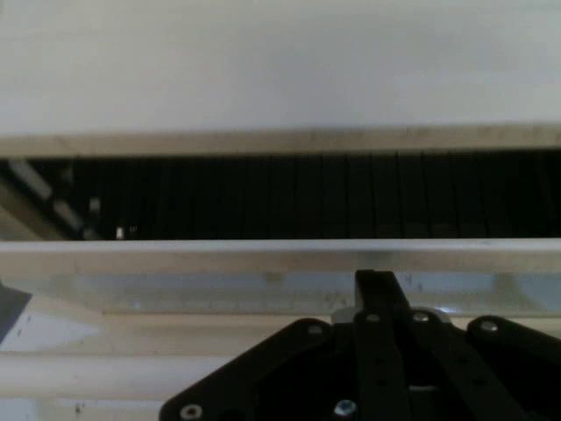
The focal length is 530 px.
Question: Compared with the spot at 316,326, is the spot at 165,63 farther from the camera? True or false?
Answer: true

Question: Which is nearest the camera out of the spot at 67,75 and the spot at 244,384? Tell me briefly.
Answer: Should be the spot at 244,384.

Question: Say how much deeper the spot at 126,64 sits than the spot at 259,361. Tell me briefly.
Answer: 0.088m.

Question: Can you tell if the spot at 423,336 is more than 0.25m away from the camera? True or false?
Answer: false

